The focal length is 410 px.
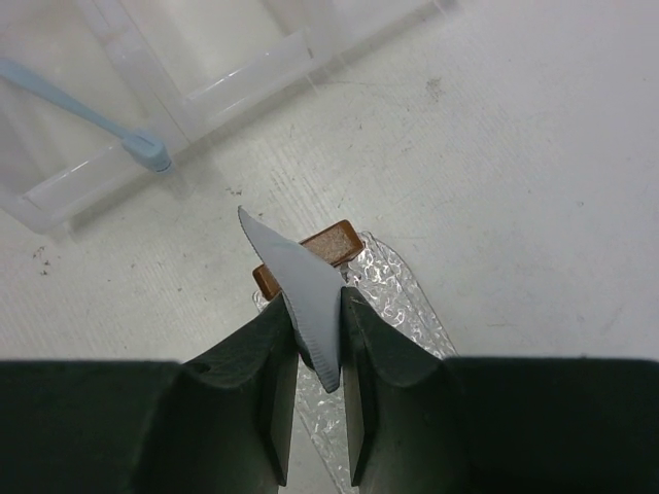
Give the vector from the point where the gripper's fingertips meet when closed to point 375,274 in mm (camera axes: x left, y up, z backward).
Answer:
(-37, -2, -143)

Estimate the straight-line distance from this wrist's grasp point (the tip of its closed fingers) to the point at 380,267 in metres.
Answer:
0.150

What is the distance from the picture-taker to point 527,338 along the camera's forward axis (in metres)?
0.288

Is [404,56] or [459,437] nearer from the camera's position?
[459,437]

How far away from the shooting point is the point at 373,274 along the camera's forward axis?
0.960 feet

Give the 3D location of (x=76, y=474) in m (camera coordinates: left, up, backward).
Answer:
(0.017, -0.016, -0.028)

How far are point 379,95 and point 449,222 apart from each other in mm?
113

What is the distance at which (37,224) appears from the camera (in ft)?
0.884

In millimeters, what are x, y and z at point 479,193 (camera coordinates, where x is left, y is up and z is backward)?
(-114, 39, -303)

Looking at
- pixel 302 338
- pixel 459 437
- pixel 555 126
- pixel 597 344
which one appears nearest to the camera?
pixel 459 437

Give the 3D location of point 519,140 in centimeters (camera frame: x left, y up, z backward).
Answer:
(-14.7, 8.1, -30.9)

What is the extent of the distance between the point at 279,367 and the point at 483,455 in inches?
2.35

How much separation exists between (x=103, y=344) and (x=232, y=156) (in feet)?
0.540

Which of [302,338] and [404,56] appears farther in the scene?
[404,56]

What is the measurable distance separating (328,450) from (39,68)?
361 millimetres

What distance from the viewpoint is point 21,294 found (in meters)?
0.293

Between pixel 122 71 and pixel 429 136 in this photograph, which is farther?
pixel 429 136

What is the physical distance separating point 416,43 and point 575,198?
171 millimetres

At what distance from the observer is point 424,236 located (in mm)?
298

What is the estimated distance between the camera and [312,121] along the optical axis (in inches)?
12.27

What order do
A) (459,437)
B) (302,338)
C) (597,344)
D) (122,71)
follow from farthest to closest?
1. (597,344)
2. (122,71)
3. (302,338)
4. (459,437)

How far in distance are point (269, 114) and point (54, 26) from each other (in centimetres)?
18.8

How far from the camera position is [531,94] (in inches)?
12.39

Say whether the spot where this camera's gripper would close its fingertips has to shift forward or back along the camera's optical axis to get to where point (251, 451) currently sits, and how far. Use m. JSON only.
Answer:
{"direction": "back", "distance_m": 0.089}

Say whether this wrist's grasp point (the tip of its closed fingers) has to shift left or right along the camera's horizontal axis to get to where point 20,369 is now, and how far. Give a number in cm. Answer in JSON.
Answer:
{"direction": "left", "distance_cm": 2.3}

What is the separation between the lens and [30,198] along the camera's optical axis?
0.849ft

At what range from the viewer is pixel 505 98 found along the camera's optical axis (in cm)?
31.4
